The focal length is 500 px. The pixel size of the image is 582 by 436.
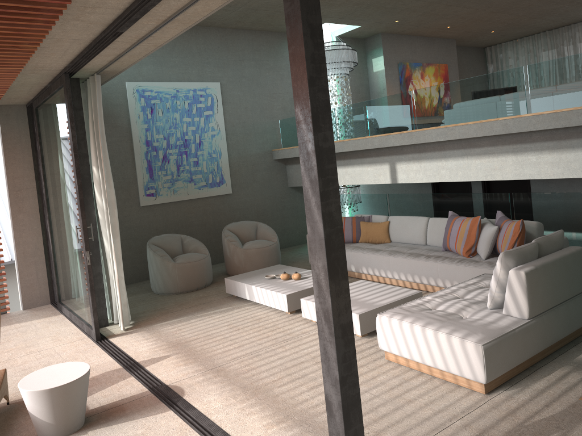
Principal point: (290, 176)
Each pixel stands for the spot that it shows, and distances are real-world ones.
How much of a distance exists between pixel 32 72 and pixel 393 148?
4.98m

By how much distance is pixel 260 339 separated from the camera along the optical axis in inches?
196

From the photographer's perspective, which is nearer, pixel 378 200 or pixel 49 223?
pixel 49 223

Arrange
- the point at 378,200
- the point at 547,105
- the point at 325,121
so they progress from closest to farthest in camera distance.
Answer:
the point at 325,121 < the point at 547,105 < the point at 378,200

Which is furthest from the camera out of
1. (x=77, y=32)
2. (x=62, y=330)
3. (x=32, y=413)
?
(x=62, y=330)

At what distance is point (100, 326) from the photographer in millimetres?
5912

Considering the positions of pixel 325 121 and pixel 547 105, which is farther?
pixel 547 105

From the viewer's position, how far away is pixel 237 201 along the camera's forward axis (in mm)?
9365

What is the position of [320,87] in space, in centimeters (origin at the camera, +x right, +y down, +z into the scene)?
(14, -41, 232)

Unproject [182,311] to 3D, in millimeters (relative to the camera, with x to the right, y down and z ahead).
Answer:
(-1348, 1689, 6254)

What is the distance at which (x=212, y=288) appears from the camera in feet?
23.8

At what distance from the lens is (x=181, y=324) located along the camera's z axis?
18.8 ft

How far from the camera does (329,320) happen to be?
233cm

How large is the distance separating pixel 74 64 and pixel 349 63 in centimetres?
621

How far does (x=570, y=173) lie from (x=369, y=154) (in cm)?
313

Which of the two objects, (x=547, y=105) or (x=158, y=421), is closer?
(x=158, y=421)

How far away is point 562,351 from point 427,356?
3.84 ft

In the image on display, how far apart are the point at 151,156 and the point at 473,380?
6364 mm

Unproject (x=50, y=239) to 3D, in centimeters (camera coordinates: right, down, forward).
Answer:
(-331, 88, 693)

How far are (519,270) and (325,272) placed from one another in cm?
210

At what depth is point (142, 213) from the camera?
8.31 m

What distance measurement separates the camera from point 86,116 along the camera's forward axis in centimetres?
613

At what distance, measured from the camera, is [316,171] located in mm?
2296
